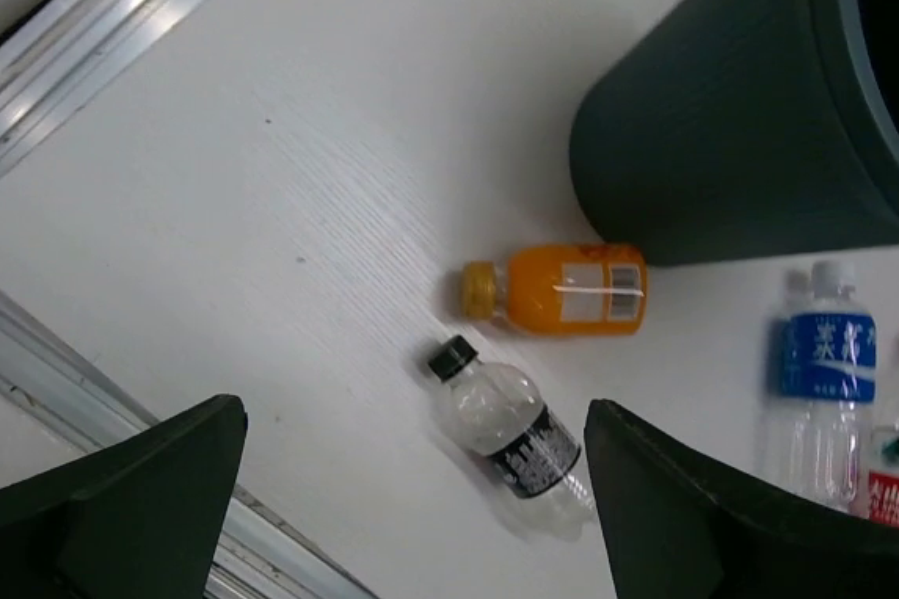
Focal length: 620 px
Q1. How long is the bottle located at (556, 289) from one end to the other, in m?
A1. 0.117 m

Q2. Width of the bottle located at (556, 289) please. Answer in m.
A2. 0.057 m

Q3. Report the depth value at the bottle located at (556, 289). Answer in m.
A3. 0.390 m

